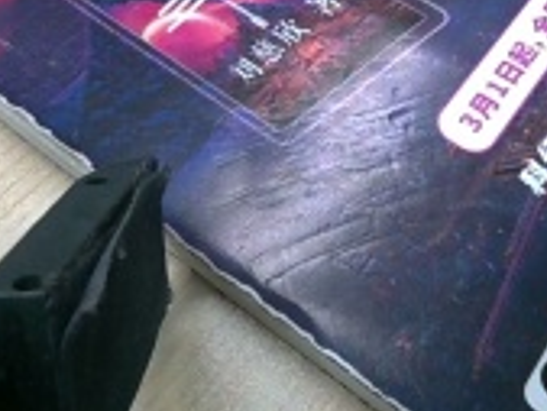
Distance from camera to point (x=11, y=156): does it exceed 180mm? (Y/N)
N
Depth estimate for point (x=467, y=118), please. Answer in a sentence.
From the lens, point (x=467, y=118) is about 111mm away.
What distance is point (x=244, y=334) from the camera at? Answer in a sentence.
The image puts point (x=244, y=334) at a depth of 110mm.
Could you estimate how far point (x=4, y=24) is from the camera? Answer in a sentence.
Point (x=4, y=24) has a depth from the camera of 125mm.
Camera distance of point (x=53, y=156)? Answer in a sentence.
From the viewpoint of this photo, point (x=53, y=156) is 122mm away.
